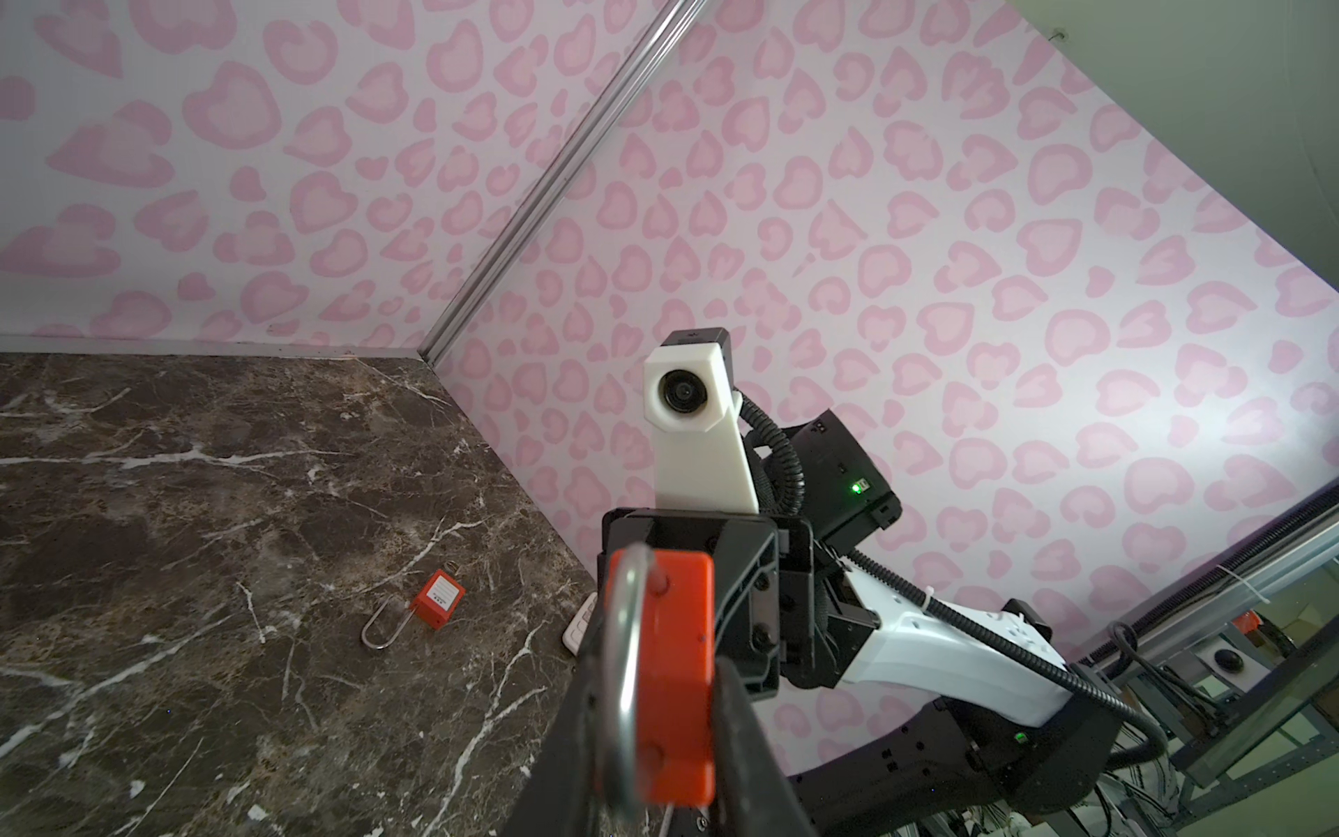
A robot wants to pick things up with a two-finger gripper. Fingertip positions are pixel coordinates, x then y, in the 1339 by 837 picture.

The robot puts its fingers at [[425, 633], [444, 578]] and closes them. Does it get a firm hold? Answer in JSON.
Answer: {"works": true}

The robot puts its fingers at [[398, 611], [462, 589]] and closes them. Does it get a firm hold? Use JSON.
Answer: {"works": true}

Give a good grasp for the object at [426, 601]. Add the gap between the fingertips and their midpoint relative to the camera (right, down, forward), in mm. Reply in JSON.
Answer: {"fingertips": [[410, 586], [456, 619]], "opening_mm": 60, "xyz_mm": [-237, 188, 511]}

